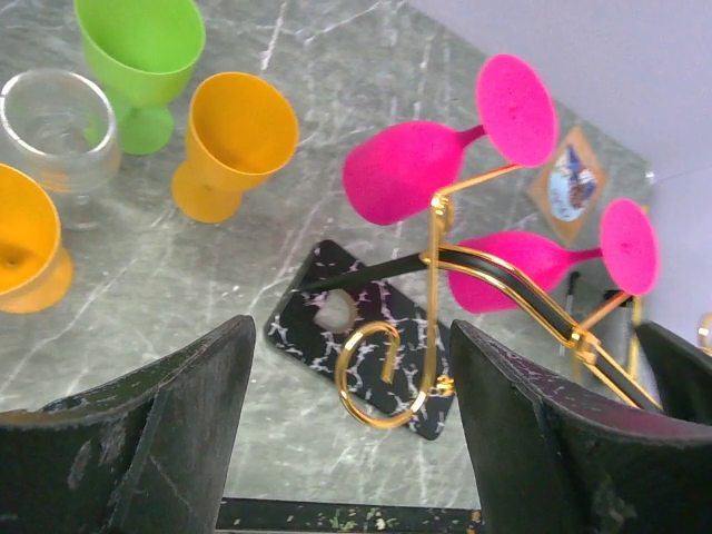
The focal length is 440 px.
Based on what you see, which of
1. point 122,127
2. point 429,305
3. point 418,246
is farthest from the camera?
point 418,246

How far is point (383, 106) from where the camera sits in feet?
1.993

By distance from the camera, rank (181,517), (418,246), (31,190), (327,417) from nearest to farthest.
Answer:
1. (181,517)
2. (31,190)
3. (327,417)
4. (418,246)

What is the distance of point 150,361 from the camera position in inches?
16.72

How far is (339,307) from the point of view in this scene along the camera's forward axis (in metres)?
0.511

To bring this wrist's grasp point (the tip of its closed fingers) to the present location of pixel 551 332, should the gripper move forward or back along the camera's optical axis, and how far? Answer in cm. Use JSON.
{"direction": "forward", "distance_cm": 14.5}

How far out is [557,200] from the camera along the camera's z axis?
0.754 meters

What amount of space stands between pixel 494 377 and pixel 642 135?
0.968 m

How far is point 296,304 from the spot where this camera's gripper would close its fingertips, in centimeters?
34.3

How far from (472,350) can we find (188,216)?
1.330ft

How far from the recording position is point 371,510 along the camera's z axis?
1.723 ft

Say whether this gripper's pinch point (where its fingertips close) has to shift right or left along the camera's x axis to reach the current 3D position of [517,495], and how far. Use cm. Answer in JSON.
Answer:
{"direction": "right", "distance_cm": 3.3}

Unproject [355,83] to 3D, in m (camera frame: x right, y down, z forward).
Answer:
(0.001, -0.253, 0.590)

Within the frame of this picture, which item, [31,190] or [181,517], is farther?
[31,190]

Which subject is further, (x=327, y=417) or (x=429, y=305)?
(x=327, y=417)

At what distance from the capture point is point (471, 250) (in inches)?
11.36

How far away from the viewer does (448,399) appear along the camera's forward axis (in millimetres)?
566

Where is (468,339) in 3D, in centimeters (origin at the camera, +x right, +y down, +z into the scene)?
(3.4, 2.1, 12.8)

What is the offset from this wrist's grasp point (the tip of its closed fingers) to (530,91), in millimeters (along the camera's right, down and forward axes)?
(116, -138, 139)

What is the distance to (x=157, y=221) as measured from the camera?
0.446 metres

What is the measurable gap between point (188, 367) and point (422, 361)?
482 mm

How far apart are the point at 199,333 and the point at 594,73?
74.7cm

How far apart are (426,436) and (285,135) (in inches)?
15.62

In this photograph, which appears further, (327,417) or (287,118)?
(327,417)

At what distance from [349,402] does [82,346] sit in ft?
1.026

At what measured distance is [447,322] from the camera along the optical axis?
1.989 ft

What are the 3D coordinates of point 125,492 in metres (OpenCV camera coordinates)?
(-0.036, 0.035, 0.068)
